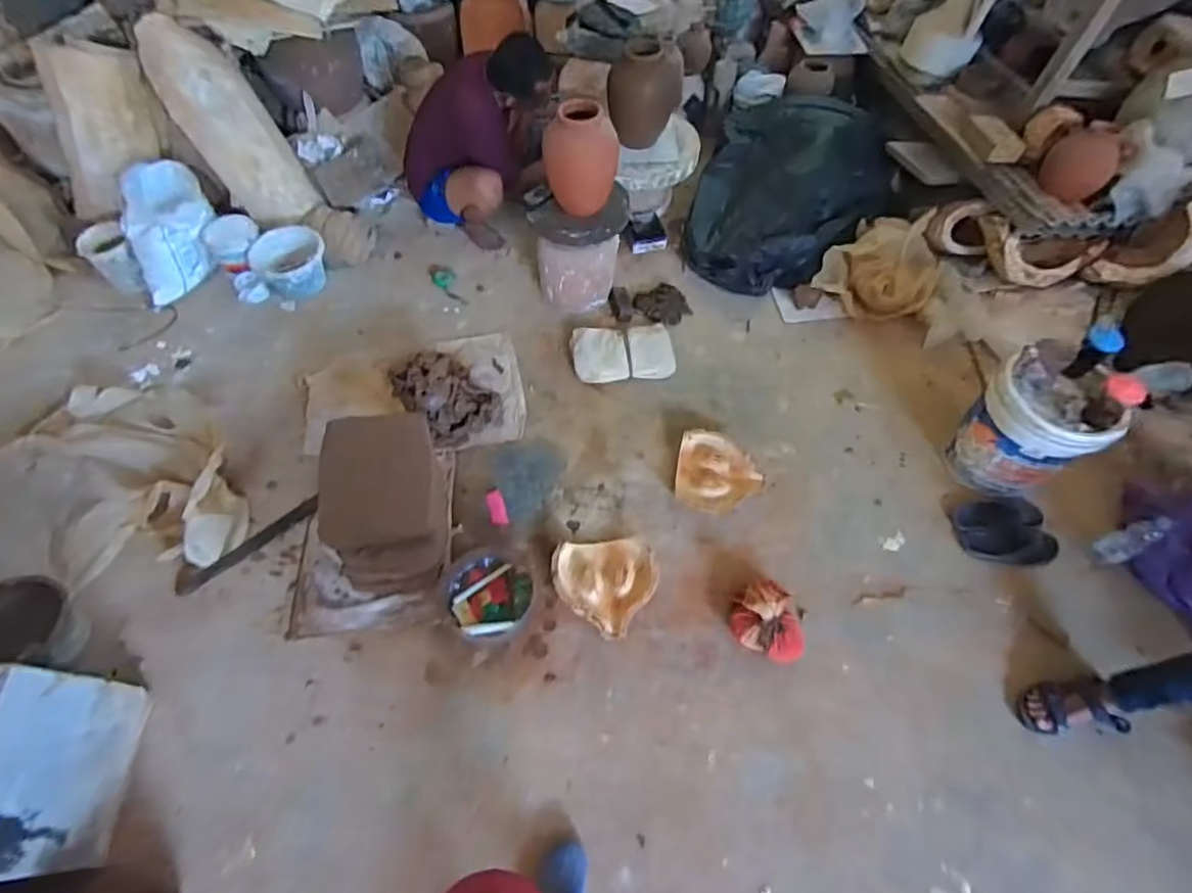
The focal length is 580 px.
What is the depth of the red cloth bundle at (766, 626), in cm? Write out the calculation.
Opposite edges: (770, 579), (771, 660)
Physical size: about 21.1 cm
Size in the image = sqrt((771 - 770)^2 + (660 - 579)^2) = 81 px
Depth = focal length * physical size / size in the image = 580 * 21.1 / 81 = 151.1 cm
